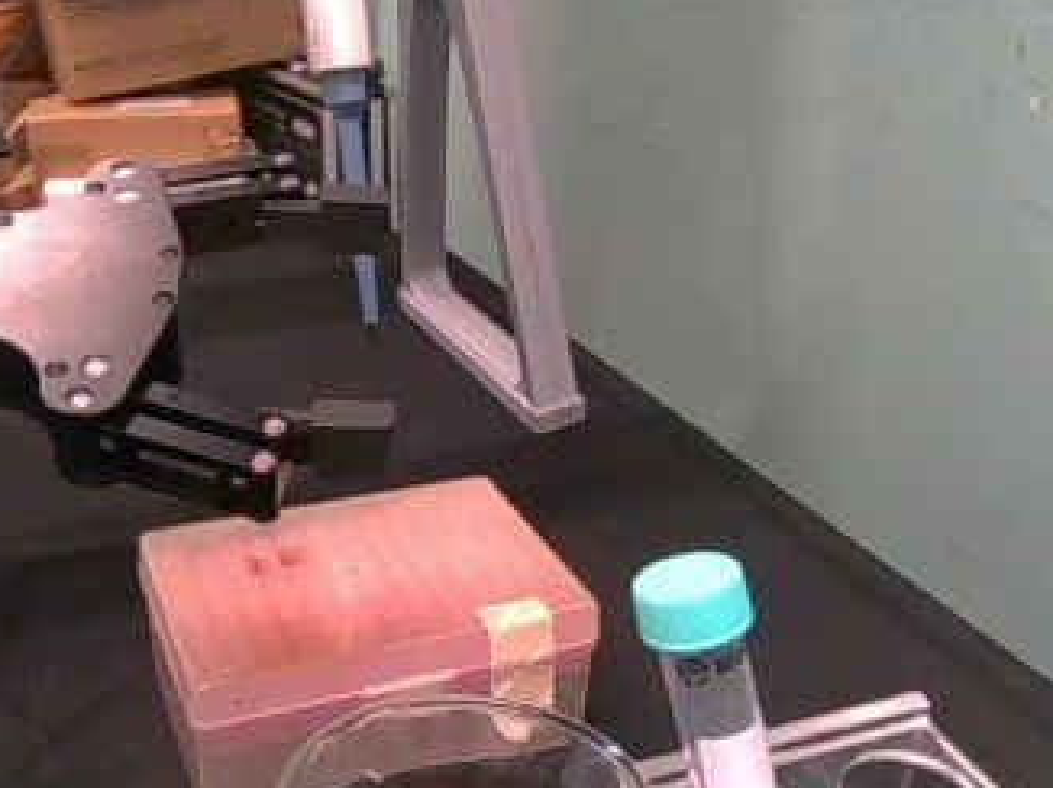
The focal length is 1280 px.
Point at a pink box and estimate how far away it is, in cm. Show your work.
Location: (347, 602)
Edge pixels: (166, 696), (565, 564)
Apparent size = sqrt((565 - 166)^2 + (696 - 564)^2) = 420 px
Actual size: about 11.8 cm
Depth = focal length * actual size / apparent size = 1280 * 11.8 / 420 = 36.0 cm
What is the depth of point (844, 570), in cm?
47.1
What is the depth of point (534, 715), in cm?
16.5
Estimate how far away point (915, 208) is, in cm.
90.9
